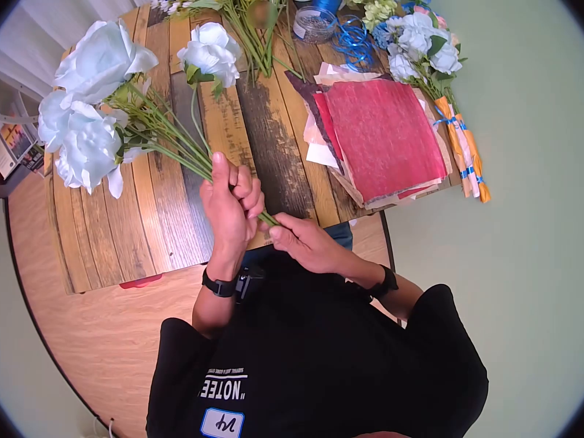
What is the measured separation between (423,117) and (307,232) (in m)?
0.42

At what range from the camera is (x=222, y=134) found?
0.39 metres

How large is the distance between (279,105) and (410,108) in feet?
1.03

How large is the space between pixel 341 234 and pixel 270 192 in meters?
0.30

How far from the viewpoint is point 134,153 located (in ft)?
0.87

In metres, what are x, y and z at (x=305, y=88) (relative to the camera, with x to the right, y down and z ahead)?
(0.028, -0.265, 0.405)

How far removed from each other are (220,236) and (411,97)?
20.83 inches

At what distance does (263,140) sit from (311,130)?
93mm

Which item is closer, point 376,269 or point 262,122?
point 376,269

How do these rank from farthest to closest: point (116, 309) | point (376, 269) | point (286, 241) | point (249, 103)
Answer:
point (116, 309)
point (249, 103)
point (376, 269)
point (286, 241)

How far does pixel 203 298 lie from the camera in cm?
33.9

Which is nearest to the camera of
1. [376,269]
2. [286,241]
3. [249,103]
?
[286,241]

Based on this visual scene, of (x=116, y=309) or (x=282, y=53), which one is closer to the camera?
(x=282, y=53)

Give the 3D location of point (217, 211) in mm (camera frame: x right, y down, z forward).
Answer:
(-89, -9, 262)

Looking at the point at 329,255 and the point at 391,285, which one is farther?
the point at 391,285

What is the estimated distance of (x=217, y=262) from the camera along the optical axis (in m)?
0.30

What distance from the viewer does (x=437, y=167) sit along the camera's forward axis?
45.1cm

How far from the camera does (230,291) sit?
34.0 centimetres

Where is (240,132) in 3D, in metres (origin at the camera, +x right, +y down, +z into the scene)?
(-0.097, -0.161, 0.392)

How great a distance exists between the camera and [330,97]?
40.2 cm

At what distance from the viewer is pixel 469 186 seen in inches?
18.70

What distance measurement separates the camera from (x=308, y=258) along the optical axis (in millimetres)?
322

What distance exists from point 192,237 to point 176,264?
62mm
